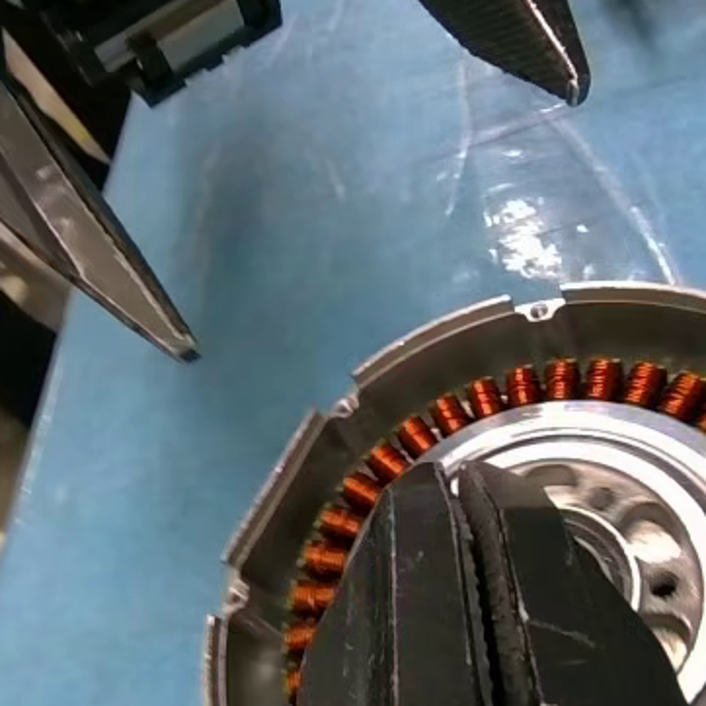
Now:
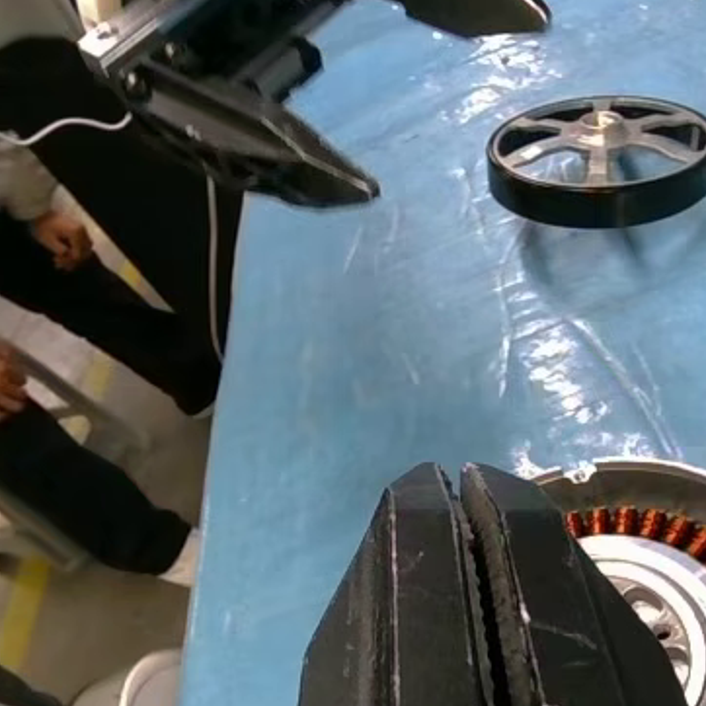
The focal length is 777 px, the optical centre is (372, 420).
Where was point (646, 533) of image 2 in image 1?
[636, 398]
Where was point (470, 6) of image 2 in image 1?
out of view
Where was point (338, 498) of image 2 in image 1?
[222, 340]
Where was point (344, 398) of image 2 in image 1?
[247, 216]
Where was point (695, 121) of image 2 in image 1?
out of view
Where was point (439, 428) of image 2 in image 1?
[364, 254]
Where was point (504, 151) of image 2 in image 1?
out of view
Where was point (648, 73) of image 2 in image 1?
out of view
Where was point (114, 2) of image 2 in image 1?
out of view
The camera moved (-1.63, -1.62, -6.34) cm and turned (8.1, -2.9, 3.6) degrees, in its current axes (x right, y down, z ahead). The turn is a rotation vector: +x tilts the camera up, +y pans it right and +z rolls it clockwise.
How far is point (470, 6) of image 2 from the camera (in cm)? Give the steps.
Match in image 1: out of view, so can't triangulate
Estimated depth: about 21.3 cm
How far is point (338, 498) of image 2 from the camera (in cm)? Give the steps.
Match in image 1: (222, 340)
Lens distortion: small
With the camera's turn undone = (222, 340) rotated by (-8.1, 2.9, -3.6) degrees = (262, 459)
Disparity in x = 262 - 338 = -76 px
Pixels from centre = 262 - 372 = -110 px
Depth = (focal length * move right - pixels from centre * move ahead) / disparity = (777 * (-1.63) - (-110) * (-6.34)) / (-76) = (-1266.51 - 697.4) / (-76) = -1963.91 / (-76) = 25.8 cm
